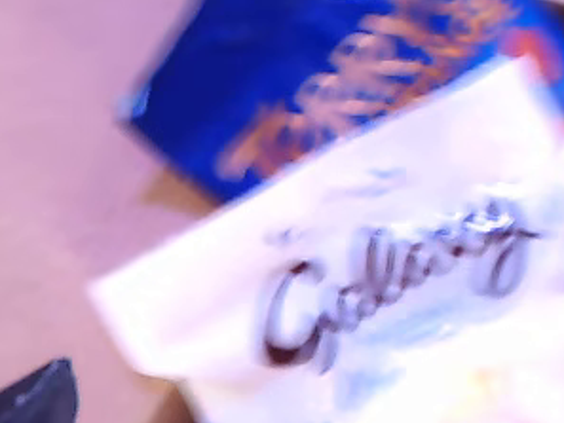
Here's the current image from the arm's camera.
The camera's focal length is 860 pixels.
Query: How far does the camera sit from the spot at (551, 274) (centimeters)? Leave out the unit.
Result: 21.2
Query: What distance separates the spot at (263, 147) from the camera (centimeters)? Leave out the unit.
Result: 22.9
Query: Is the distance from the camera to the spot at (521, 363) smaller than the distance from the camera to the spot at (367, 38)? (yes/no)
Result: yes
